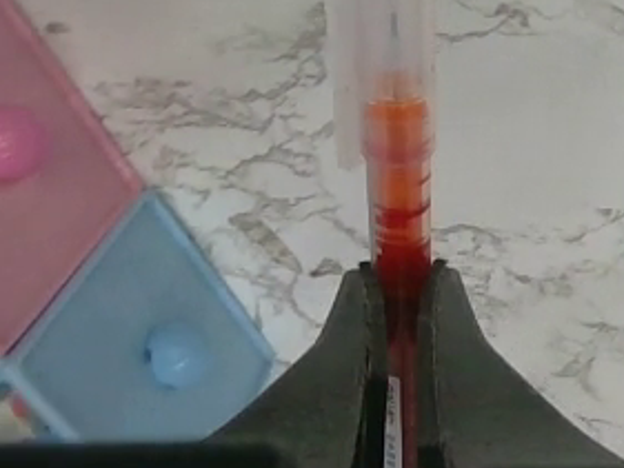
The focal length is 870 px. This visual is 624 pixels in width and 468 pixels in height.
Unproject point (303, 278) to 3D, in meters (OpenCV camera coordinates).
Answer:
(-0.002, 0.014, 0.276)

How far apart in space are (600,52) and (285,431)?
0.516 feet

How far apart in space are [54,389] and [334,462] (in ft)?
0.522

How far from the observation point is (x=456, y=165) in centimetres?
23.7

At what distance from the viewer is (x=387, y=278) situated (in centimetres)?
13.3

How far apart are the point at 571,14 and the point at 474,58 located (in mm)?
27

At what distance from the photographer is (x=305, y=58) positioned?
9.18 inches

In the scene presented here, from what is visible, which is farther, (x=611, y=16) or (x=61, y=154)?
(x=61, y=154)

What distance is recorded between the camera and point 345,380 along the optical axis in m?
0.096

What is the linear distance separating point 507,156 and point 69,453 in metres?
0.206

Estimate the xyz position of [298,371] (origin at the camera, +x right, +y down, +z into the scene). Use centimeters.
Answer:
(-0.1, 1.5, 10.0)

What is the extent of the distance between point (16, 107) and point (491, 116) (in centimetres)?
12.4

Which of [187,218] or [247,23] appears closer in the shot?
[247,23]

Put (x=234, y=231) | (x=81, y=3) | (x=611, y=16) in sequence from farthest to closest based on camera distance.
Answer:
(x=234, y=231), (x=81, y=3), (x=611, y=16)

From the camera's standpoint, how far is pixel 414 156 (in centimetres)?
12.5

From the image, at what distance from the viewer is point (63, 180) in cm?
24.6

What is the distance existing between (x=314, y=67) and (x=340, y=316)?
12.6cm

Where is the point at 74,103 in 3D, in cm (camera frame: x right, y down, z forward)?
(-6.8, -3.8, 25.8)

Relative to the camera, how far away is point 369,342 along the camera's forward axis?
0.108 meters

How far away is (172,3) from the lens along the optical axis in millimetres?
236

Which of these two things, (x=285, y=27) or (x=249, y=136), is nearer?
(x=285, y=27)

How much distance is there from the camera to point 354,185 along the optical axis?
251mm

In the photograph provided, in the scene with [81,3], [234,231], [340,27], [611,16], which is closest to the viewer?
[611,16]
